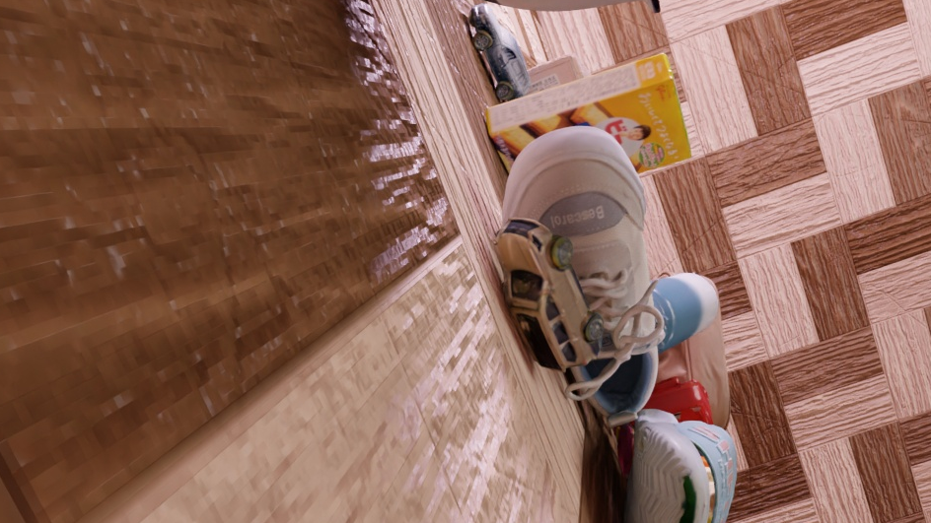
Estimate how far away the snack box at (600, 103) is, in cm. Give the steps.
Edge pixels: (501, 155), (680, 104)
True size across the view ≈ 14.1 cm
Size in pixels = sqrt((680 - 501)^2 + (155 - 104)^2) = 186 px
Focal length ≈ 900 px
Depth = focal length * true size / size in pixels = 900 * 14.1 / 186 = 68.2 cm
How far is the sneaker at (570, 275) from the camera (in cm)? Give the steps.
Edge pixels: (564, 127), (614, 425)
True size across the view ≈ 19.2 cm
Size in pixels = sqrt((614 - 564)^2 + (425 - 127)^2) = 302 px
Depth = focal length * true size / size in pixels = 900 * 19.2 / 302 = 57.2 cm
